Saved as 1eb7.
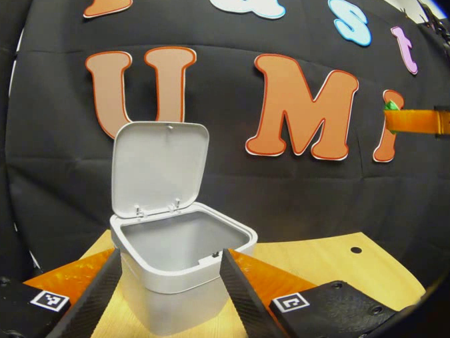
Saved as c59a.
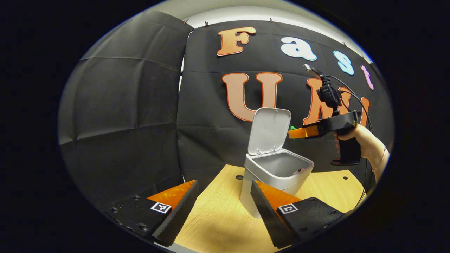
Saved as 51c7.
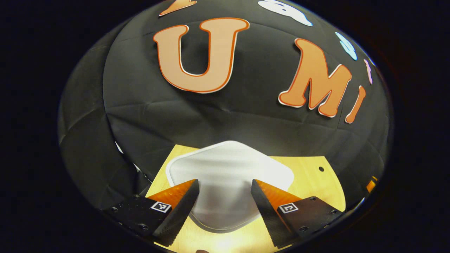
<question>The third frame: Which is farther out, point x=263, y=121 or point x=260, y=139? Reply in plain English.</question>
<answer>The farther one is point x=260, y=139.</answer>
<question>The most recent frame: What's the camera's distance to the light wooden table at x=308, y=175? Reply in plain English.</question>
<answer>The camera is 486 mm from the light wooden table at x=308, y=175.</answer>
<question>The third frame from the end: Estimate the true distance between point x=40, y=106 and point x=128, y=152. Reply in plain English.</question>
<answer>Close to 446 mm.</answer>
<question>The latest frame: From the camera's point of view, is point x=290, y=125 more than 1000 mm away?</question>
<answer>no</answer>
